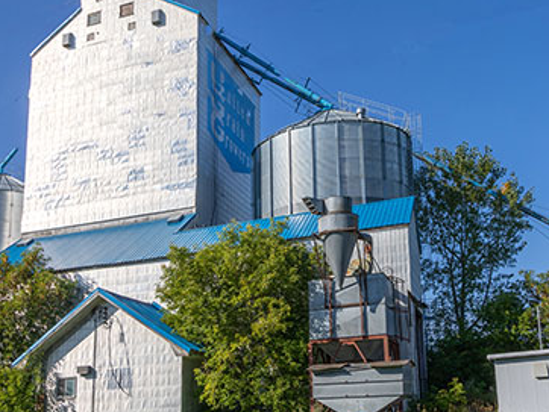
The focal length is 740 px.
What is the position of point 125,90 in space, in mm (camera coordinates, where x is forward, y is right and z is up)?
(41039, -8147, 6366)

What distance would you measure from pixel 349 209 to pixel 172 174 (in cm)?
1522

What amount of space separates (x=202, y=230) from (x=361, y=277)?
12.4 m

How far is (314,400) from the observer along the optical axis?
76.2 ft

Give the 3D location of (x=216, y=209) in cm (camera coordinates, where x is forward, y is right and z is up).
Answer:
(3975, -307, -18)

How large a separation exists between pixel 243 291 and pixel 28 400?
8.15 metres

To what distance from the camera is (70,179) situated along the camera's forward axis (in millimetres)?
41507

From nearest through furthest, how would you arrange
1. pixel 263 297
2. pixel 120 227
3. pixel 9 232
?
pixel 263 297, pixel 120 227, pixel 9 232

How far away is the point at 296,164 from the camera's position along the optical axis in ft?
116

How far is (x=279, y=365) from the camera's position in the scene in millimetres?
24419

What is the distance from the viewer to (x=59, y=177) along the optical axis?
1651 inches

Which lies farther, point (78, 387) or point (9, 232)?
point (9, 232)

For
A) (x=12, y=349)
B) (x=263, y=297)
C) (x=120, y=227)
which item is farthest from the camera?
(x=120, y=227)

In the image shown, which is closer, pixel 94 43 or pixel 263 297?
pixel 263 297

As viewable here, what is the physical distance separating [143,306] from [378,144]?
13.4 metres

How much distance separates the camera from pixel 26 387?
26.3 meters

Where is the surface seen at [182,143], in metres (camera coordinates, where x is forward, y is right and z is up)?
(38.51, -4.70, 3.25)

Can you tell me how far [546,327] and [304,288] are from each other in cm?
960

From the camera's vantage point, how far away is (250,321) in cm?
2531

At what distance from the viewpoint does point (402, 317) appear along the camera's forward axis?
82.8 feet

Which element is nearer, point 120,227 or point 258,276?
point 258,276

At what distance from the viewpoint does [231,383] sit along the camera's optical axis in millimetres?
24009

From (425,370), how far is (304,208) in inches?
356
